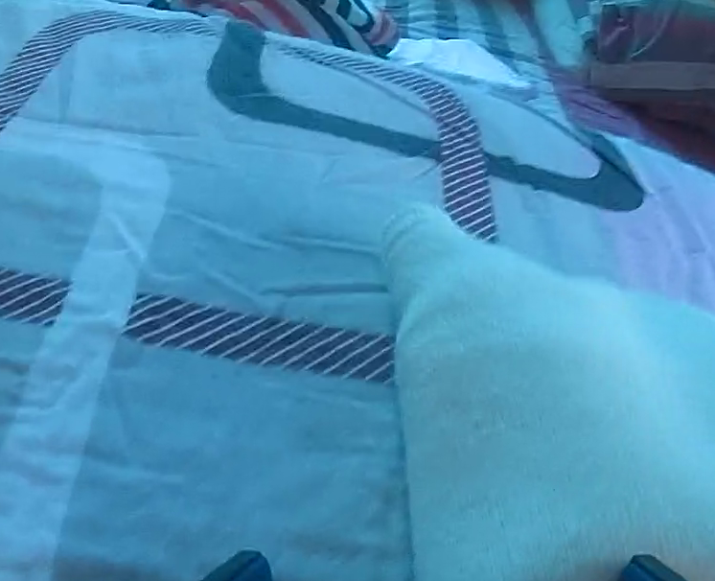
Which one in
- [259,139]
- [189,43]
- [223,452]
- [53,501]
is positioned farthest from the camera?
[189,43]

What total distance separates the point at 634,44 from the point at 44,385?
129.8 centimetres

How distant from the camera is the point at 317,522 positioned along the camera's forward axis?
193 millimetres

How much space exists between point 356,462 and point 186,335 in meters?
0.07

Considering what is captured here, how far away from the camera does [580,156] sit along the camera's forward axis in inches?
16.13

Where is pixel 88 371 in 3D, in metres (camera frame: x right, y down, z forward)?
(-0.084, 0.023, 0.212)

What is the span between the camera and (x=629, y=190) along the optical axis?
39.6 cm

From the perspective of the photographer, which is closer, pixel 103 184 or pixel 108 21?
pixel 103 184

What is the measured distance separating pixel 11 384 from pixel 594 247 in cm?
26.8

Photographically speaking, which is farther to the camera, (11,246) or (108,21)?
(108,21)

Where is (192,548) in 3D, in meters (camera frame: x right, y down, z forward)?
(-0.045, 0.067, 0.178)

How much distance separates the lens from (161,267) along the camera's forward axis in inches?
9.95

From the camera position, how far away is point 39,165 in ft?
0.92

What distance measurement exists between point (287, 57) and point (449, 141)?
108mm

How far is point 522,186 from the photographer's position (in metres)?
0.36

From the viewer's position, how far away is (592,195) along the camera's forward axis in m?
0.38

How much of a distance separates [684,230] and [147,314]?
299 mm

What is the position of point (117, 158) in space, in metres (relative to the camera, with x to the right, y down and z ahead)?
(-0.104, -0.059, 0.295)

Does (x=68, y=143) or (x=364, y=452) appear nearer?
(x=364, y=452)

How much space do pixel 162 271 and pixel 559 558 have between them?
0.561 ft

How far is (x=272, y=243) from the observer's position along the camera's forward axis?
0.28m

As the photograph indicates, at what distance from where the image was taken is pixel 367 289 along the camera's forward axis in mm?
272

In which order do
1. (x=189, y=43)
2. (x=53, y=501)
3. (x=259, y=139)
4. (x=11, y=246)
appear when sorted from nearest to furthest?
(x=53, y=501), (x=11, y=246), (x=259, y=139), (x=189, y=43)
